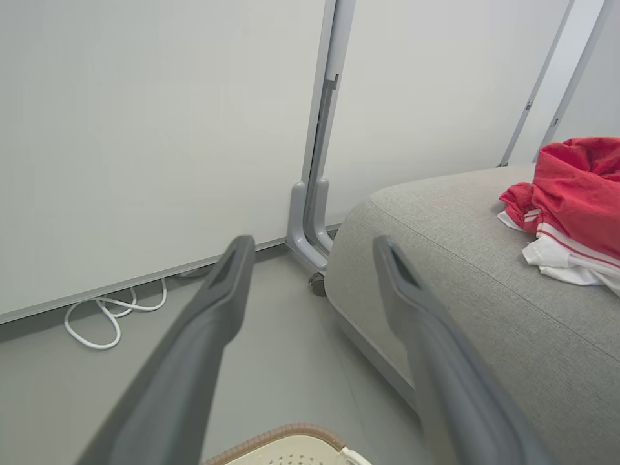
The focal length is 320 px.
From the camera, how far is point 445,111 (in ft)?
3.26

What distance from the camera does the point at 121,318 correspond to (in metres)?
0.68

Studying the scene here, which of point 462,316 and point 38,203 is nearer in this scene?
point 462,316

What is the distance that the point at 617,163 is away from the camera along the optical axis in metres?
0.36

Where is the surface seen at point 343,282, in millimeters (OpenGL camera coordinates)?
(64, -92, -581)

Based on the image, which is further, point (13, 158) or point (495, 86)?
point (495, 86)

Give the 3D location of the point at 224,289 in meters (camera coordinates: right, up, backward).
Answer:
(-0.022, -0.015, -0.082)

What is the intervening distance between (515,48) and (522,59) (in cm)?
8.8

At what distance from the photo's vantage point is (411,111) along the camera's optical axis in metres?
0.91

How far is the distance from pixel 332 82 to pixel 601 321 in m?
0.65

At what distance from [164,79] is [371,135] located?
544 millimetres

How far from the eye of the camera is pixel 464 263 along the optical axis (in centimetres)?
40.6

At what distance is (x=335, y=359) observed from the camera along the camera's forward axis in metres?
0.66

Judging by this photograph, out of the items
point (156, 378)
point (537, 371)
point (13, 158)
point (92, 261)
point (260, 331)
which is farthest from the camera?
point (260, 331)

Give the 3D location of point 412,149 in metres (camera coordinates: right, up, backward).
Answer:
(0.335, 0.270, -1.004)

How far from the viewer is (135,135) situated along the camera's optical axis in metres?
0.54

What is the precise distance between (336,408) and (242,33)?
69.5 centimetres

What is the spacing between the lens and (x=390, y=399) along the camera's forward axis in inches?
23.31

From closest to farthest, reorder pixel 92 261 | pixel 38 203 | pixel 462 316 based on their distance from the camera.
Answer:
pixel 462 316, pixel 38 203, pixel 92 261

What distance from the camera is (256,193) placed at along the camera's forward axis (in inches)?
29.49

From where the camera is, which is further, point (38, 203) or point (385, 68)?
point (385, 68)

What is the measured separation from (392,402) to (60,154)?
27.83 inches

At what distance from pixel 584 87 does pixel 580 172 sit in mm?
1118
